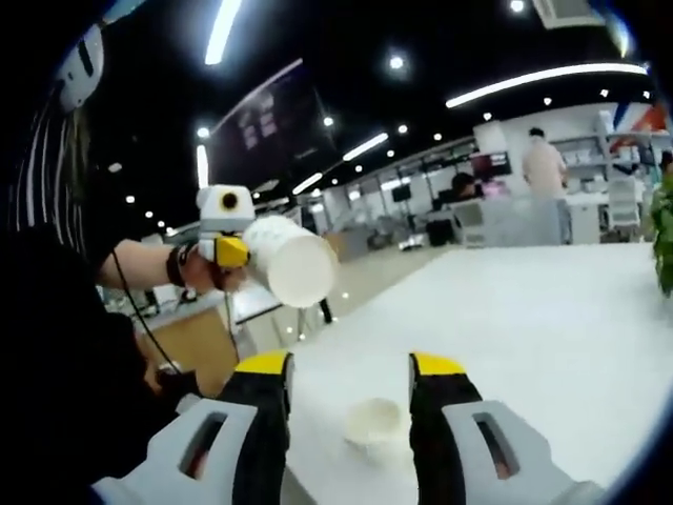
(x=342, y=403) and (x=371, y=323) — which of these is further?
(x=371, y=323)

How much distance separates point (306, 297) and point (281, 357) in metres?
0.060

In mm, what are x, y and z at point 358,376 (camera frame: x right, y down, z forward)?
(23, 258, 434)

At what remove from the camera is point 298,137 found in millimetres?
568

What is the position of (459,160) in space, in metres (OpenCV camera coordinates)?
(2.724, -2.349, 4.617)

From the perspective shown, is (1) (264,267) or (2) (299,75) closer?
(1) (264,267)

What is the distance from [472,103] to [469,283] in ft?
15.243

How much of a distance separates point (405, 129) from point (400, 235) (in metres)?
2.559

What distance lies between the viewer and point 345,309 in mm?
2803

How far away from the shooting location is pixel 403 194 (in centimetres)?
484.2

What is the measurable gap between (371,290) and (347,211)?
125.29 inches

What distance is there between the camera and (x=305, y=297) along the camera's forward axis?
0.501ft

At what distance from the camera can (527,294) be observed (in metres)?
0.493

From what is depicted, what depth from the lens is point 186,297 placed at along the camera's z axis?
1.755 meters

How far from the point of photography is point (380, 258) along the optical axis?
5.071 meters

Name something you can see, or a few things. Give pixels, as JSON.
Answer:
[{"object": "white tabletop", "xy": [547, 316]}]

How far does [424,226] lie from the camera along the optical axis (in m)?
4.995
